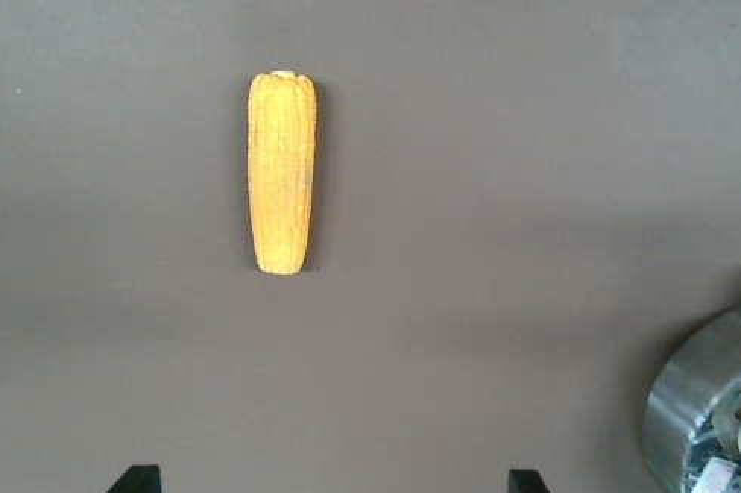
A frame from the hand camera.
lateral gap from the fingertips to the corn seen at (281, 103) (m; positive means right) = -0.057
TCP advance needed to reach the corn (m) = 0.280
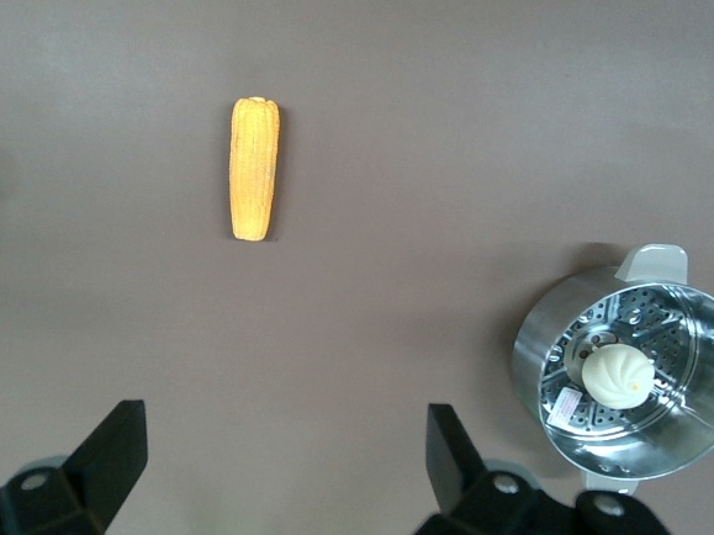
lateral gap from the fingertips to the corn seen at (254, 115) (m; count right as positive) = -0.057
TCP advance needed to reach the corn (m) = 0.355
